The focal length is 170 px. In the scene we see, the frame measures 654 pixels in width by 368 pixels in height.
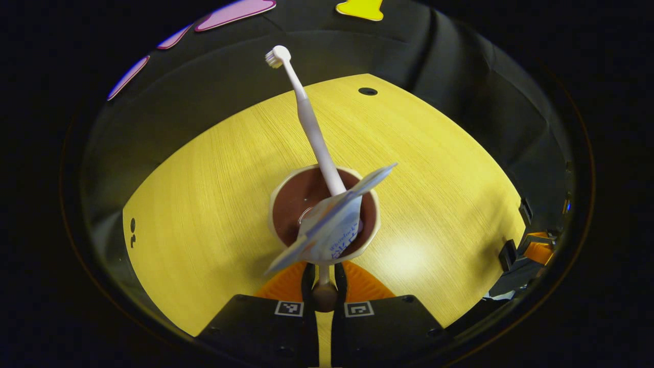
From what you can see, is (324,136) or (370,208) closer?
(370,208)

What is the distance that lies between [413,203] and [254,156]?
29.8cm

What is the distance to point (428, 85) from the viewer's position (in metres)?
0.45

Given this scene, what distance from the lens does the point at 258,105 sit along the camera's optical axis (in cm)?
37.1

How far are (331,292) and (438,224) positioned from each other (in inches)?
8.29

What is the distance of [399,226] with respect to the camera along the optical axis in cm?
21.6

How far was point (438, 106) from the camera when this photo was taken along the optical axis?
20.31 inches

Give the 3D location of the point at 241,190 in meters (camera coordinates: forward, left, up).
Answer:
(0.255, 0.145, -0.004)

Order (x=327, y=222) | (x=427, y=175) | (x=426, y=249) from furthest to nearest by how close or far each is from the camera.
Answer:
(x=427, y=175)
(x=426, y=249)
(x=327, y=222)

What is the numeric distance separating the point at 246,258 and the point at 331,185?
0.637ft

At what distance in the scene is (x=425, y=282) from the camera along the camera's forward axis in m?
0.17

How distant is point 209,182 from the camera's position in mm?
265

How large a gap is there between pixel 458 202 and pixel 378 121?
0.25 m

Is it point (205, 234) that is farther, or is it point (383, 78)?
point (383, 78)

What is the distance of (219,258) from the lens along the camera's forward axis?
0.651ft

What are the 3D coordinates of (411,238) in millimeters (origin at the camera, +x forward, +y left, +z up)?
(206, -123, -83)

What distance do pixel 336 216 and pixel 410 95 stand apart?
53.3 cm

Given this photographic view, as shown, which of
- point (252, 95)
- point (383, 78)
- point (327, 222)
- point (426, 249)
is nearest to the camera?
point (327, 222)

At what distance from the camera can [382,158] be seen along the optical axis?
27.3 centimetres

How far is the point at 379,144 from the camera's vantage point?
28.8cm

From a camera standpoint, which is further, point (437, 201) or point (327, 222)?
point (437, 201)

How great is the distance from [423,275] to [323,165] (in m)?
0.23

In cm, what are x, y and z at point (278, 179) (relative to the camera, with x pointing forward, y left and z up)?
(26.2, 7.9, 1.8)
